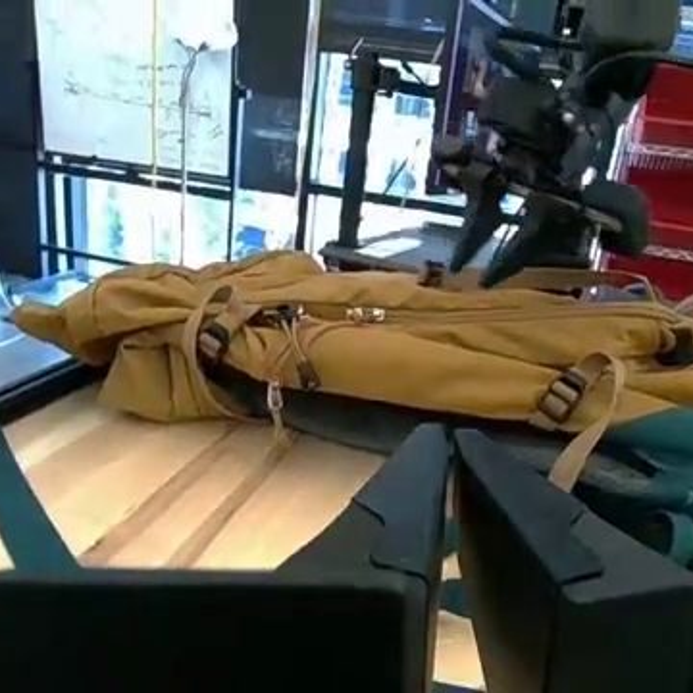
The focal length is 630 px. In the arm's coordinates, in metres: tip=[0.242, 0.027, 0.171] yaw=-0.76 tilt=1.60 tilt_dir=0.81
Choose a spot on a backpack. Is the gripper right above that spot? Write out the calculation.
Backpack: pixel (262, 335)
Going straight down, the gripper lands: below the image
Gap right in the image ≈ -0.092 m
Gap up in the image ≈ 0.323 m
Image right, in the arm's axes = (cos(yaw), sin(yaw)) = (cos(-0.76), sin(-0.76)) = (0.725, -0.689)
Image up, in the arm's axes = (-sin(yaw), cos(yaw)) = (0.689, 0.725)
Move = gap right · image right + gap up · image up = -0.092 · (0.725, -0.689) + 0.323 · (0.689, 0.725) = (0.156, 0.298) m
Goal = tip + move = (0.242, 0.027) + (0.156, 0.298) = (0.398, 0.325) m
Length of the move = √(0.156² + 0.298²) = 0.336 m
Lined up (within 0.02 m)? 0.336 ≥ 0.02, so no
